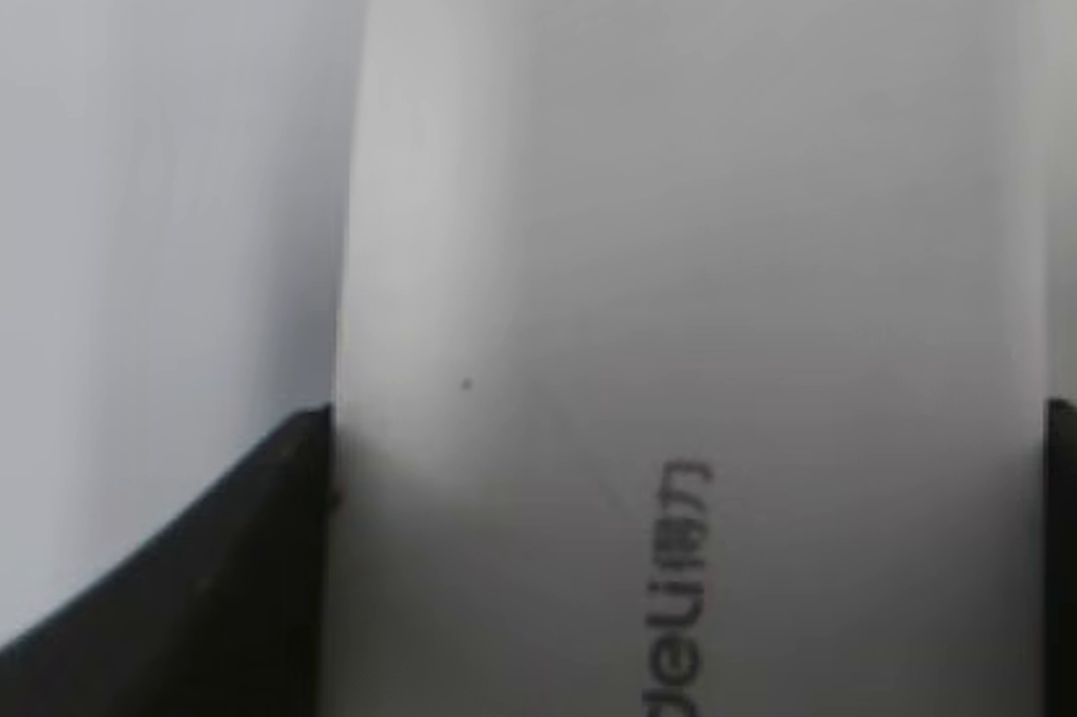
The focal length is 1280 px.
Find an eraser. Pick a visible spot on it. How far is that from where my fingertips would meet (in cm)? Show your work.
Where the fingertips would meet: at (676, 489), depth ~ 12.1 cm
Eraser: at (687, 293), depth ~ 10.7 cm
Forward = object depth - fingertip depth = 10.7 - 12.1 = -1.4 cm
Right of the fingertips ~ 0.1 cm
Down from the fingertips ~ -1.9 cm
Distance = sqrt(forward**2 + right**2 + down**2) = sqrt((-1.4)**2 + 0.1**2 + (-1.9)**2) = 2.4 cm
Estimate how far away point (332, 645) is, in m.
0.105
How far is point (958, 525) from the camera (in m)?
0.105
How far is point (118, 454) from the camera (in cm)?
16.7
